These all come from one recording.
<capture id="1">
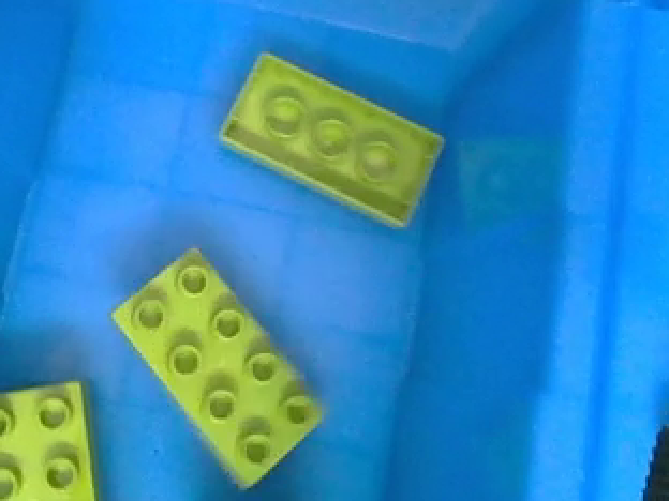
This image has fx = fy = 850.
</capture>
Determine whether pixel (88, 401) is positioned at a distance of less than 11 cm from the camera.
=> No.
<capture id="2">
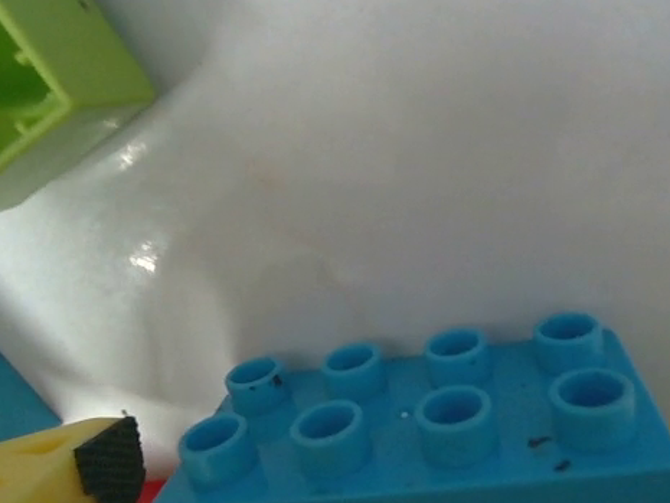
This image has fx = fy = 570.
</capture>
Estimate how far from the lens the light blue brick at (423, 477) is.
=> Looking through the camera, the light blue brick at (423, 477) is about 6.4 cm away.
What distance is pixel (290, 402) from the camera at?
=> The camera sees pixel (290, 402) at a depth of 8.8 cm.
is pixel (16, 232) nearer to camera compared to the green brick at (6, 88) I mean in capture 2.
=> No.
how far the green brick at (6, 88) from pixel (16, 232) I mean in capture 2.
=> The green brick at (6, 88) and pixel (16, 232) are 3.4 cm apart.
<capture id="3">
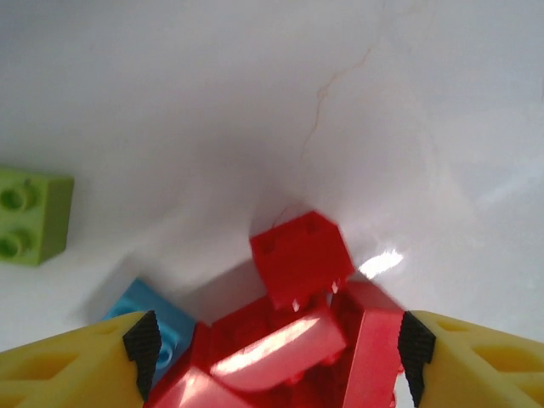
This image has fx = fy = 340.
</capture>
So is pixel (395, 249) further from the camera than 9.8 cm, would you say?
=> Yes.
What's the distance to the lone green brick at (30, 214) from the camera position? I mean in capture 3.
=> Seen from the camera, the lone green brick at (30, 214) lies at a depth of 11.3 cm.
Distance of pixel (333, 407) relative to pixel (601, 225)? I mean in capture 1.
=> The real-world distance between pixel (601, 225) and pixel (333, 407) is approximately 12.1 cm.
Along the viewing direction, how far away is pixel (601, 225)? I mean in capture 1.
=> Measured from the camera, pixel (601, 225) is 17.1 cm away.
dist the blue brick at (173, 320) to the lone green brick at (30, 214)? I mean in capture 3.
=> The actual distance between the blue brick at (173, 320) and the lone green brick at (30, 214) is close to 6.4 cm.
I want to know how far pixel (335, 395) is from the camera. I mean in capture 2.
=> From where the picture was taken, pixel (335, 395) is about 8.4 cm away.
